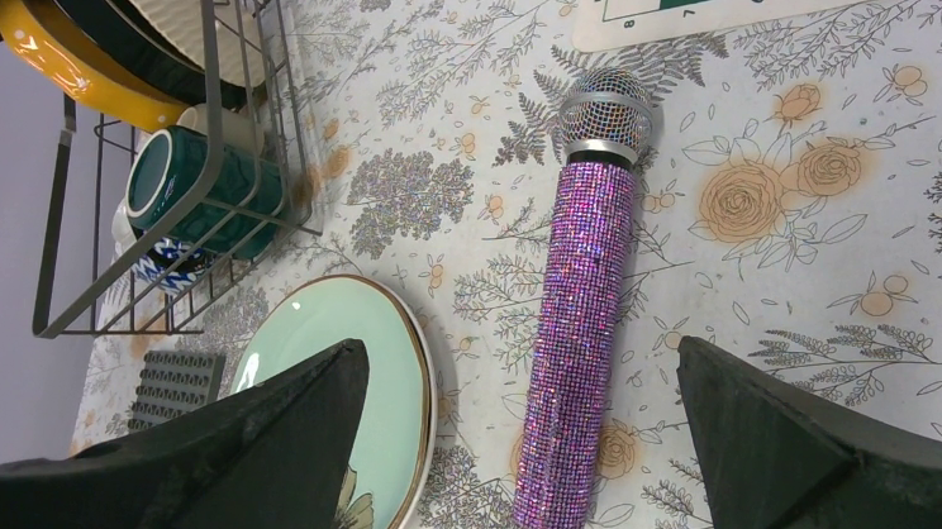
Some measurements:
range to the teal mug seen at (170, 161) from gripper tips (inches) = 14.0
the plate seen at (342, 306) left-right relation to gripper = left
lateral gap to the purple glitter microphone seen at (607, 114) (inches; positive means right) = 1.7
